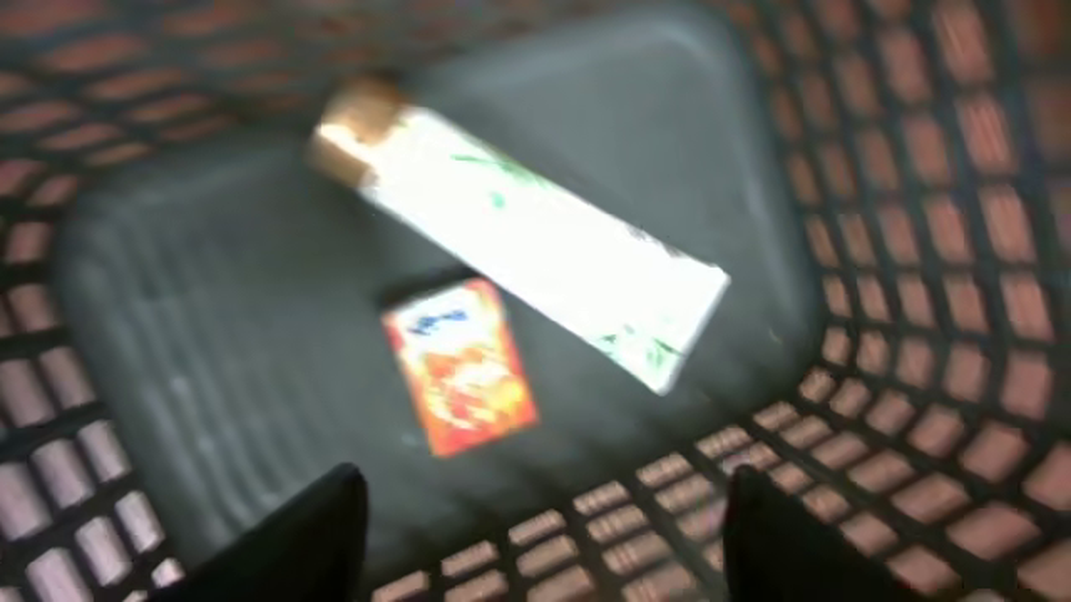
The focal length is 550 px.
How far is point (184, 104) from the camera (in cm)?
21.5
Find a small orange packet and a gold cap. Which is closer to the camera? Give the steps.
Small orange packet: at (461, 363), depth ~ 26.0 cm
Gold cap: at (358, 131), depth ~ 22.4 cm
Comparison: 22.4 < 26.0
Answer: gold cap
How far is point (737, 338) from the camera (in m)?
0.31
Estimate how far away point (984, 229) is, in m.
0.23
